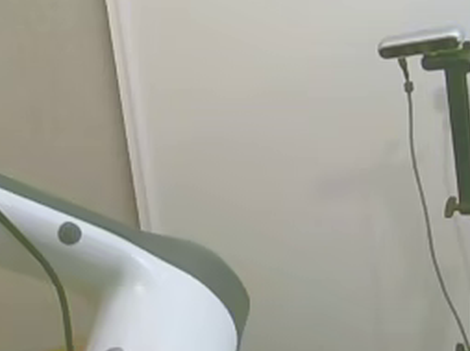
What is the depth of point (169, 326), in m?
0.433
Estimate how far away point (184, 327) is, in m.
0.434
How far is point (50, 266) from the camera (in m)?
0.455
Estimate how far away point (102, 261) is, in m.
0.452
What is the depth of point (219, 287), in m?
0.462
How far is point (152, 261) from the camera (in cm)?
45.7
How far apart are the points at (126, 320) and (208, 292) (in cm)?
5.5
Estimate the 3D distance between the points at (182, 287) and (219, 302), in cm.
2.6
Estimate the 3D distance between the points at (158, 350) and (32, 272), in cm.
10.2
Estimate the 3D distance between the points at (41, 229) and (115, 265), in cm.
5.3
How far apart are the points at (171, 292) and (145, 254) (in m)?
0.032
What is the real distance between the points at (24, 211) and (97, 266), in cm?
5.9
